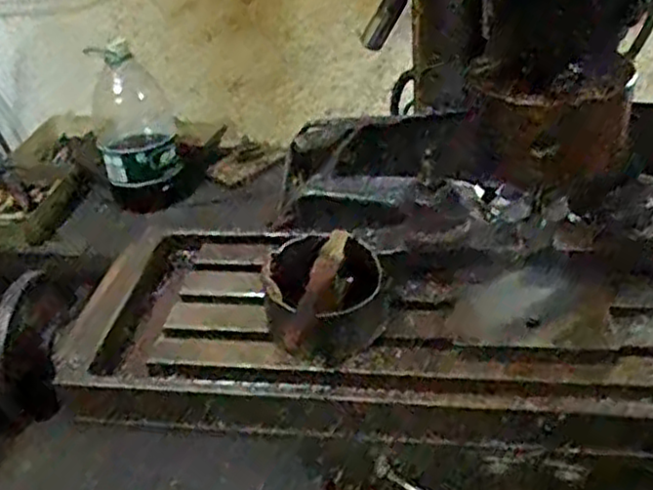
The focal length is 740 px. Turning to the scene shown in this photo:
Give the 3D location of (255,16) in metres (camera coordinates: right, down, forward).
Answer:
(-0.177, -0.569, 1.829)

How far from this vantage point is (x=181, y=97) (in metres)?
2.060

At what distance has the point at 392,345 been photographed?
647mm

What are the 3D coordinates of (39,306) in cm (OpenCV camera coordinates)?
(-62.5, 13.3, 159.7)

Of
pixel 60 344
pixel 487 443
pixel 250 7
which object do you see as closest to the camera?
pixel 487 443

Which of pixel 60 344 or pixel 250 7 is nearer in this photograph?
pixel 60 344

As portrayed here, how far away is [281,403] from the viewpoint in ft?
2.026

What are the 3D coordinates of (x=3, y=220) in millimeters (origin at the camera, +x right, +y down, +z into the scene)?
(-714, -55, 1619)

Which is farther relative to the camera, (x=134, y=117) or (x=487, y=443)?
(x=134, y=117)

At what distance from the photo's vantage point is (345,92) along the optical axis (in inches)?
74.80

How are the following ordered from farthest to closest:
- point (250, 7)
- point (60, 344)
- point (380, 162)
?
point (250, 7) → point (380, 162) → point (60, 344)

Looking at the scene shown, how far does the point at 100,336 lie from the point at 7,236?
106.4cm

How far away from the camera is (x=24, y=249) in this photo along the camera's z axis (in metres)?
1.629

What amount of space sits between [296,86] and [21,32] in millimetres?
763

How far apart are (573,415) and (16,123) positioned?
6.416 feet

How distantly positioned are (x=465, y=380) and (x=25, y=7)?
1.784 metres

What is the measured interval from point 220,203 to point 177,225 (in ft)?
0.367

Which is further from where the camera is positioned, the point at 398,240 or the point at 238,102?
the point at 238,102

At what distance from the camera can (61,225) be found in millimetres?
1656

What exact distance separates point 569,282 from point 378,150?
0.391 m

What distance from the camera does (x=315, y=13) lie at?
1751 millimetres

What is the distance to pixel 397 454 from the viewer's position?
2.054 ft

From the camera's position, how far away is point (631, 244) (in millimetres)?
655
